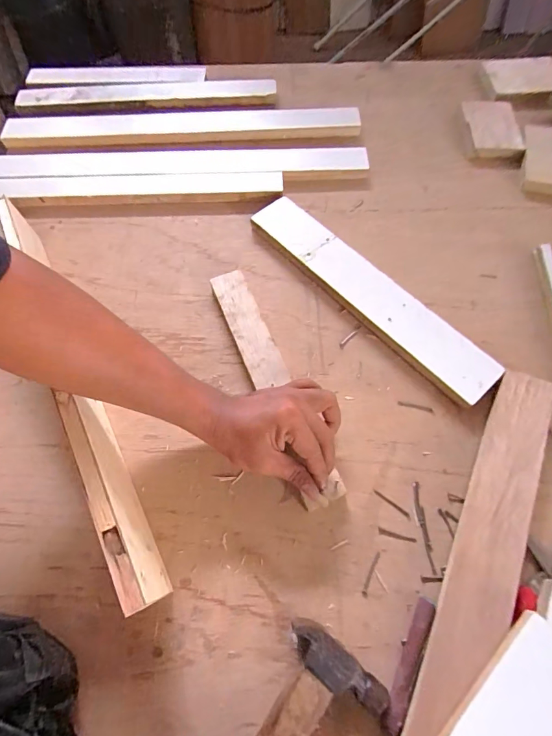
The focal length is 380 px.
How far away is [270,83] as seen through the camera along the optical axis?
2.075 ft

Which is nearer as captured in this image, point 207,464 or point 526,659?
point 526,659

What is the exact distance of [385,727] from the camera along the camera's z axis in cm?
31.6

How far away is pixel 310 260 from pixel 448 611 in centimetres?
40.7

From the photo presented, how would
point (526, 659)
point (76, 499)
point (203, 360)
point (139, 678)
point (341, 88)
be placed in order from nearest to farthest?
1. point (526, 659)
2. point (139, 678)
3. point (76, 499)
4. point (203, 360)
5. point (341, 88)

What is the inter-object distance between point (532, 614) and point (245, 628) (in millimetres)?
247

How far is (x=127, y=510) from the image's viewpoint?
13.84 inches

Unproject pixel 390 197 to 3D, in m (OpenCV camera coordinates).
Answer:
(0.165, -0.247, 0.555)

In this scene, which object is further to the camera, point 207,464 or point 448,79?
point 448,79

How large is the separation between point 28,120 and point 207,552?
27.91 inches

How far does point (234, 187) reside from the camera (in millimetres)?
558

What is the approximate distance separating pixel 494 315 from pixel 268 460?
34.3 centimetres

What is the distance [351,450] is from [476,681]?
0.21 m

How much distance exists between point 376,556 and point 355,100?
2.217ft

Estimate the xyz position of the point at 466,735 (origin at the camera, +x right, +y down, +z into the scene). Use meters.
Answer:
(0.141, 0.273, 0.285)

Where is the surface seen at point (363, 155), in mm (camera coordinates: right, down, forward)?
(130, -315, 568)

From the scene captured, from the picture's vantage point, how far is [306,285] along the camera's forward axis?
0.50 metres

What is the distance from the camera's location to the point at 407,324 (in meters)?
0.46

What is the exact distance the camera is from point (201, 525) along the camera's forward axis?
1.296ft

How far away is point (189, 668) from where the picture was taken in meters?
0.35

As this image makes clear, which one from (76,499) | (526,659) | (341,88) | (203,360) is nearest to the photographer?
(526,659)

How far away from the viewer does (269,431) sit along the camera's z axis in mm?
351

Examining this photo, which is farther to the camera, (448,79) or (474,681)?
(448,79)
